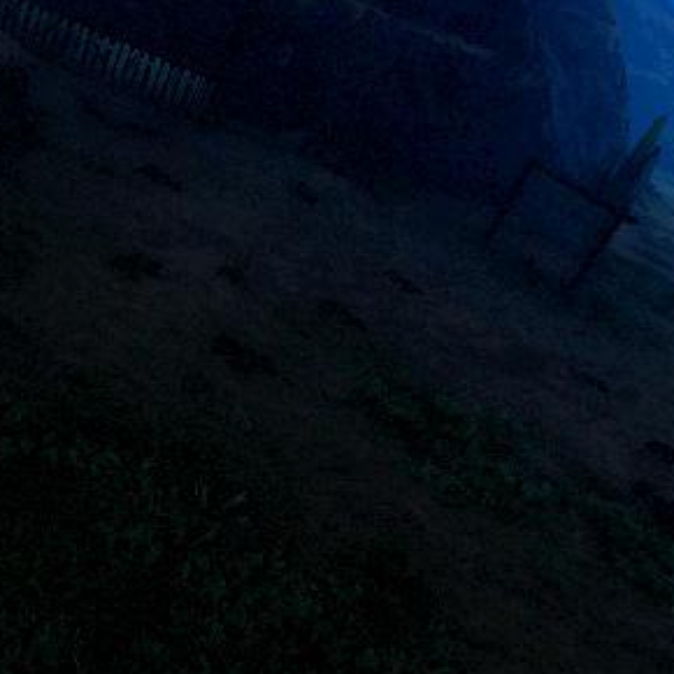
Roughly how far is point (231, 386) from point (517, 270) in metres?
11.6

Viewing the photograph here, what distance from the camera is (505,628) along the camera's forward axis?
6.70 metres

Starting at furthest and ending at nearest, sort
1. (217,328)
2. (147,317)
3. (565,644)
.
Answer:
(217,328), (147,317), (565,644)

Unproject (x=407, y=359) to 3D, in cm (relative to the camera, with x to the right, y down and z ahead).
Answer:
(88, 27, 1069)

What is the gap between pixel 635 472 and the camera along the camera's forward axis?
1089 centimetres

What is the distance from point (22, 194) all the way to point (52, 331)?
10.7ft

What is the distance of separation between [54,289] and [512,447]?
19.1 feet

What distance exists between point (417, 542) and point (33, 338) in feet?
13.3

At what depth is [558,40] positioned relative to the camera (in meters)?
39.5

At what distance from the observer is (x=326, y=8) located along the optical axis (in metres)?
19.6

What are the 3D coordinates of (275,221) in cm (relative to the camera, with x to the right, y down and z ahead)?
(-117, -208, 1321)

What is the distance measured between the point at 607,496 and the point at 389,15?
15659mm

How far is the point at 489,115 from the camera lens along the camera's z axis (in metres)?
22.9

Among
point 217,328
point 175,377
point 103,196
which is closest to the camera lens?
point 175,377

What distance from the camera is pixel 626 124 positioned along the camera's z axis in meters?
42.5

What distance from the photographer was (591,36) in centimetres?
4115

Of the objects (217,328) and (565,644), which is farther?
(217,328)

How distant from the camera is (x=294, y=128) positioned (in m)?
18.3

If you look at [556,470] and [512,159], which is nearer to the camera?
[556,470]

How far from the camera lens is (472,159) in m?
22.8

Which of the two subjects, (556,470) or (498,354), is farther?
(498,354)

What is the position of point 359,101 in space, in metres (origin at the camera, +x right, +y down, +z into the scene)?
(0.45, -6.14, 19.36)

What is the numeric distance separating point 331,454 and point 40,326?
3.20 meters
